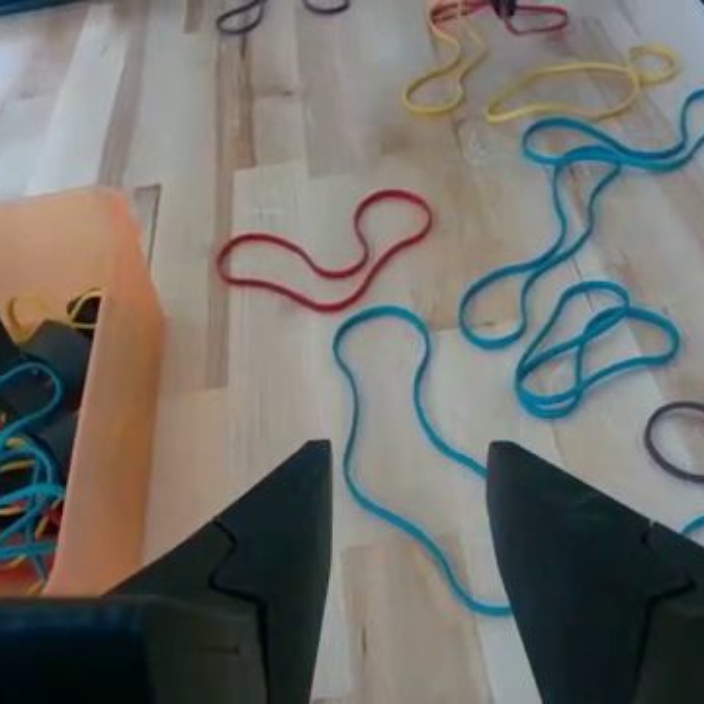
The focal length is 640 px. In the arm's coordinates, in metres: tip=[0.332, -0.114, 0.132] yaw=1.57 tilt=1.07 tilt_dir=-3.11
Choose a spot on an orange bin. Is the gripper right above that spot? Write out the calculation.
Orange bin: pixel (49, 245)
Where the gripper would land: (414, 672)
Gap right in the image ≈ -0.153 m
Gap up in the image ≈ 0.168 m
Image right, in the arm's axes = (cos(yaw), sin(yaw)) = (cos(1.57), sin(1.57)) = (0.001, 1.000)
Image up, in the arm's axes = (-sin(yaw), cos(yaw)) = (-1.000, 0.001)
Move = gap right × image right + gap up × image up = -0.153 × (0.001, 1.000) + 0.168 × (-1.000, 0.001) = (-0.168, -0.153) m
New position = tip + move = (0.332, -0.114) + (-0.168, -0.153) = (0.164, -0.267) m
Length of the move = √((-0.168)² + (-0.153)²) = 0.227 m
Lined up (within 0.02 m)? 0.227 ≥ 0.02, so no
